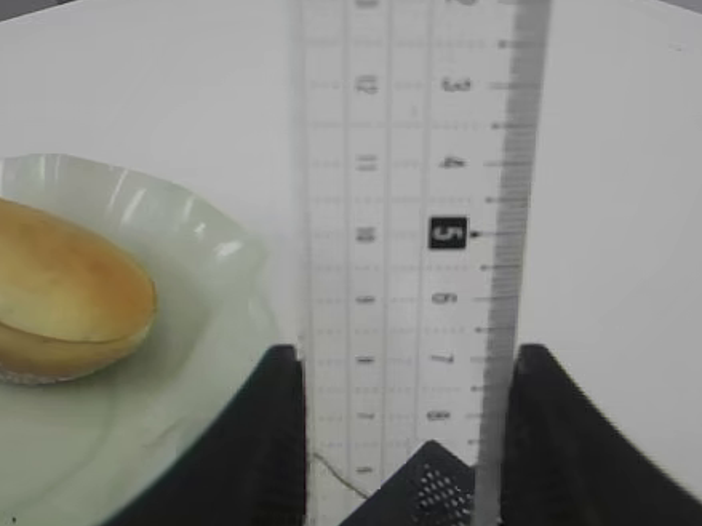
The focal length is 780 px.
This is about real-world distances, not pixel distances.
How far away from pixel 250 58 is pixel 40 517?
39.4 cm

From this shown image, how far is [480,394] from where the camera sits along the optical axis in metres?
0.114

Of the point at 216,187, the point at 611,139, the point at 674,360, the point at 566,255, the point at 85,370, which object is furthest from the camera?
the point at 611,139

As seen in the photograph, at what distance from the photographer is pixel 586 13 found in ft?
2.316

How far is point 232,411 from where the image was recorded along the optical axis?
0.098 meters

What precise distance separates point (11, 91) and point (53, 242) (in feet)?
0.876

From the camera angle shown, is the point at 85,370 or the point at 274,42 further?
the point at 274,42

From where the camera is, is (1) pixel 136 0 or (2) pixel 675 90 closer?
(2) pixel 675 90

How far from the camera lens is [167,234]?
0.373m

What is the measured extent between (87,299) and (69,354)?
0.84 inches

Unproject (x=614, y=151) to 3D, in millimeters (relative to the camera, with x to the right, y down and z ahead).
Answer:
(178, -75, 515)

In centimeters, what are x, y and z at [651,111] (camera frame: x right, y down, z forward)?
(22.2, -11.2, 56.1)

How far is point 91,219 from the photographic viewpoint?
14.89 inches

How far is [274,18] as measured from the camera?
0.665m

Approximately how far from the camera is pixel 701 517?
2.86 inches

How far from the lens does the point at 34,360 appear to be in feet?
1.037

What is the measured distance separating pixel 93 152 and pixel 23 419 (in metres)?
0.209

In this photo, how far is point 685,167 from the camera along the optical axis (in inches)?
19.73

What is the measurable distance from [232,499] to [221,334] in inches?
10.14

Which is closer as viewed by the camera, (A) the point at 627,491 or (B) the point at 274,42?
(A) the point at 627,491

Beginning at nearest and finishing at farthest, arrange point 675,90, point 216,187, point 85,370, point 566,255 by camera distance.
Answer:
point 85,370, point 566,255, point 216,187, point 675,90

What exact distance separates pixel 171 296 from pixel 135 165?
0.495 feet

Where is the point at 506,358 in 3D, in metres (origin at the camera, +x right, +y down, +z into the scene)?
(0.022, 0.013, 0.109)
